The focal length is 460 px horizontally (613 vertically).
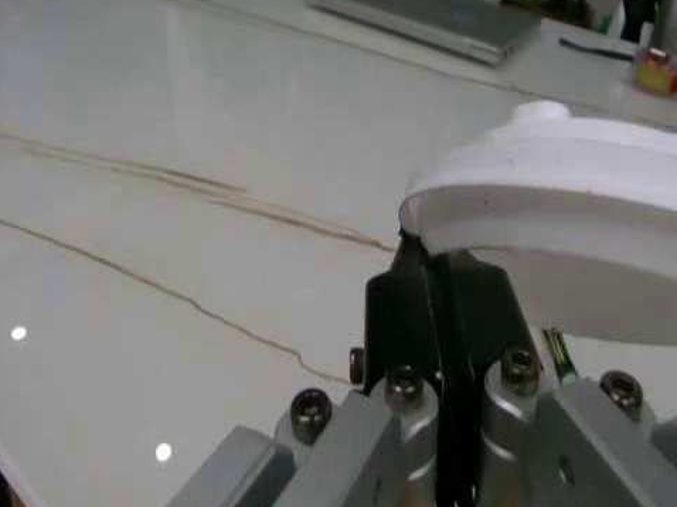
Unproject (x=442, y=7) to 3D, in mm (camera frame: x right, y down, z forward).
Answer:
(141, -251, 616)

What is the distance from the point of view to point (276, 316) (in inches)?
9.94

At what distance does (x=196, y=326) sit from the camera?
0.249 meters

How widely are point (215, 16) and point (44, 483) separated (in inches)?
20.32

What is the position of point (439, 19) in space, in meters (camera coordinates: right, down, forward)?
(0.129, -0.224, 0.577)

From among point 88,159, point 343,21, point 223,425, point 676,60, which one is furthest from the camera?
point 343,21

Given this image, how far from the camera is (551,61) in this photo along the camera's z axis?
0.543 meters

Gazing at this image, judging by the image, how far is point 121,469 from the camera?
0.642 ft

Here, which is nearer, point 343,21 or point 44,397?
point 44,397

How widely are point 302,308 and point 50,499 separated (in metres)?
0.126

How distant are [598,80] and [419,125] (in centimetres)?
25.5

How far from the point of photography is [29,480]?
195 millimetres

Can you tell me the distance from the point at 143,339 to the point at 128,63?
331mm

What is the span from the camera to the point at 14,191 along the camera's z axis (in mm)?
330

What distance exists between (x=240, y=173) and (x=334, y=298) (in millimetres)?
132

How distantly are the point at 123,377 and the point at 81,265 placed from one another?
0.082 m

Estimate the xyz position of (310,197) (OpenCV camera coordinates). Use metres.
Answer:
(-0.020, -0.030, 0.332)

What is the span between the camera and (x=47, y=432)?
0.683 feet

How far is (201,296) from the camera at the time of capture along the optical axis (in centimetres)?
26.3

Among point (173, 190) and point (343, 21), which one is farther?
point (343, 21)

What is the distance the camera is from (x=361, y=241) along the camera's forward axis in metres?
0.299

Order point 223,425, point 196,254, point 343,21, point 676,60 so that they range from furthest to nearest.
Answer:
point 343,21, point 676,60, point 196,254, point 223,425
